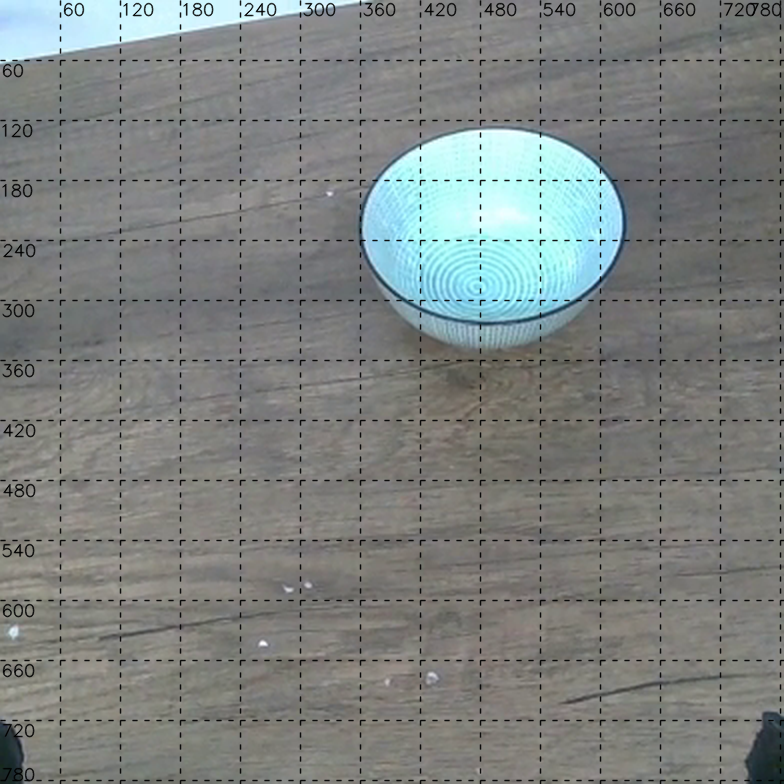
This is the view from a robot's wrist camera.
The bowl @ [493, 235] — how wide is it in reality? 0.111 m.
